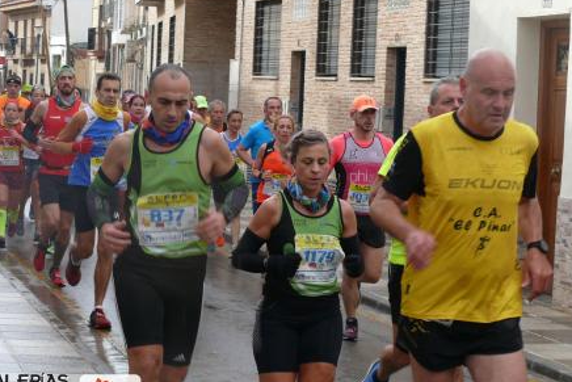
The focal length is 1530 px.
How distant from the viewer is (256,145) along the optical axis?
61.1 ft

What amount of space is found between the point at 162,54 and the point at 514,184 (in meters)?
38.3

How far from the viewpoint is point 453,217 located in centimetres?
621

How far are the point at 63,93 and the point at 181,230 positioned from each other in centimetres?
859

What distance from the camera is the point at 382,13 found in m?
24.0

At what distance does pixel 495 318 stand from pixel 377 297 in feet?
30.8

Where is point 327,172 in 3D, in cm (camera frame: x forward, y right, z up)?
(766, 21, 9)

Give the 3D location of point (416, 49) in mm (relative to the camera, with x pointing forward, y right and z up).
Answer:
(22482, 1922, 2086)

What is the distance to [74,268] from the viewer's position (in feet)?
46.1

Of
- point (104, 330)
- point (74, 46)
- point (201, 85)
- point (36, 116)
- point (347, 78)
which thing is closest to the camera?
point (104, 330)

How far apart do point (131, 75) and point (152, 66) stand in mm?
5991

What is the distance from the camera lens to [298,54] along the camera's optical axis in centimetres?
2906

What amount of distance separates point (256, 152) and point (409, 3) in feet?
17.4

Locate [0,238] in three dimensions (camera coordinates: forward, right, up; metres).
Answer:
(18.54, -3.46, -0.57)

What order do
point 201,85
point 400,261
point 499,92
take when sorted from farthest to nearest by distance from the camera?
1. point 201,85
2. point 400,261
3. point 499,92

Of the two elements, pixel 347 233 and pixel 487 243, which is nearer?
pixel 487 243

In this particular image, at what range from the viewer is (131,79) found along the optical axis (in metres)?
51.9

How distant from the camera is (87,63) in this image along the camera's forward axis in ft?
219

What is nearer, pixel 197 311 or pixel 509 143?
pixel 509 143

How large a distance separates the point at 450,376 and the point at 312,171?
1560 millimetres

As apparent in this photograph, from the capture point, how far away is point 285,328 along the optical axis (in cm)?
728

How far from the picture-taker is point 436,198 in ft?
20.5

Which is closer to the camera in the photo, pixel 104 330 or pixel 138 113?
pixel 104 330
